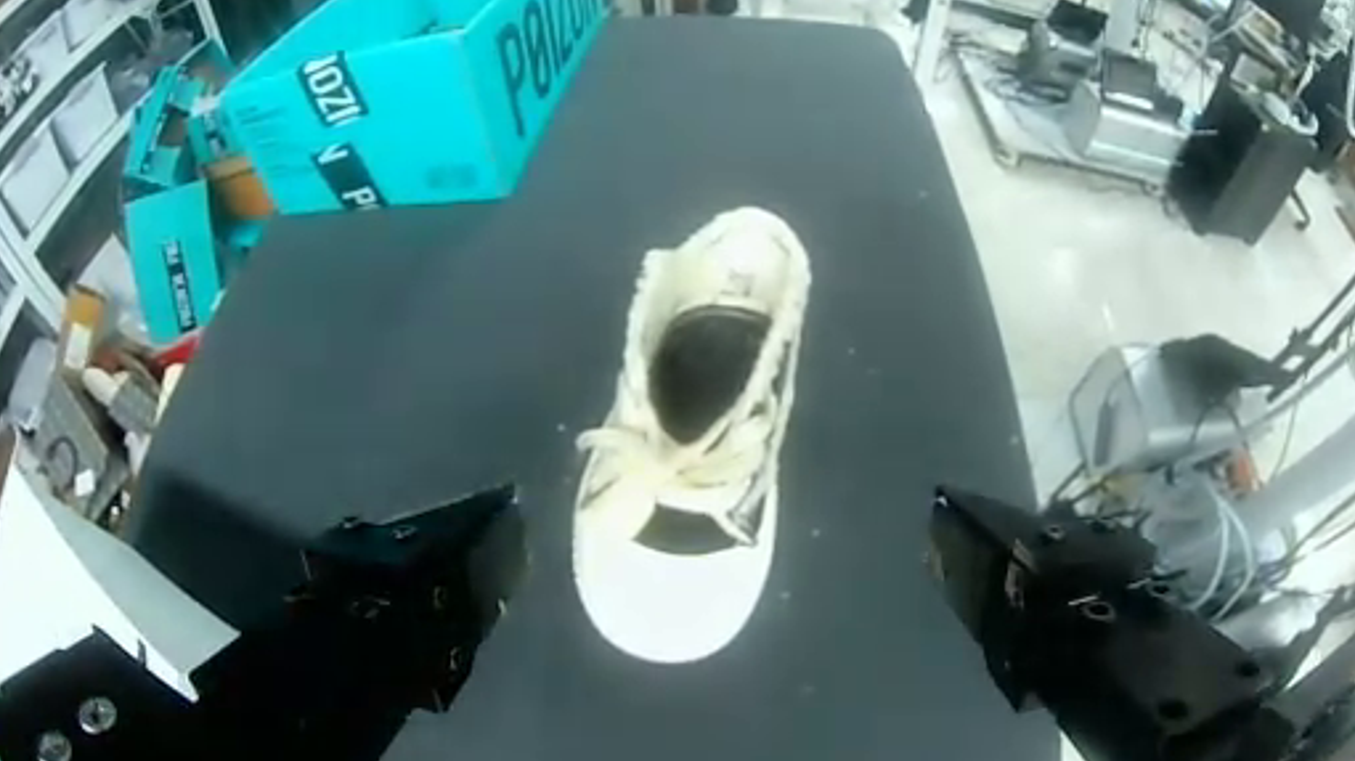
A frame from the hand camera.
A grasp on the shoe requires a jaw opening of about 7.7 centimetres.
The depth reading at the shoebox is 34.0 centimetres.
